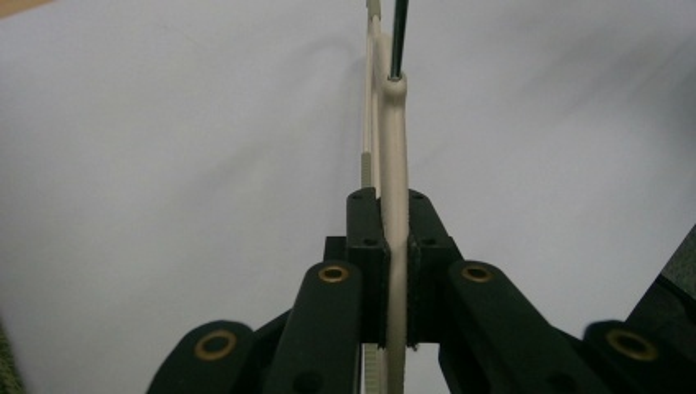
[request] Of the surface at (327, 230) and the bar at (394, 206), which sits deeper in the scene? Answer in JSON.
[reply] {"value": "surface at (327, 230)"}
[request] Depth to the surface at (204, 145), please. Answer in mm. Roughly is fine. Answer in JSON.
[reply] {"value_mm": 247}
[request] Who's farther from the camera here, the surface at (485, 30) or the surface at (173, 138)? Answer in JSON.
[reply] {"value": "surface at (485, 30)"}
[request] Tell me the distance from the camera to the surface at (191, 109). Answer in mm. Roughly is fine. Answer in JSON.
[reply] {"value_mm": 264}
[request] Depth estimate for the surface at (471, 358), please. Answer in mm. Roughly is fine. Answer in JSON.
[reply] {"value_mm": 64}
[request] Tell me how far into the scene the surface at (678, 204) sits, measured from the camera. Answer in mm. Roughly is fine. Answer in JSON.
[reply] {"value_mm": 238}
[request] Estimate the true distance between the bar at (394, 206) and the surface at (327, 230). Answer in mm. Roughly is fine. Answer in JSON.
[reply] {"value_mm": 136}
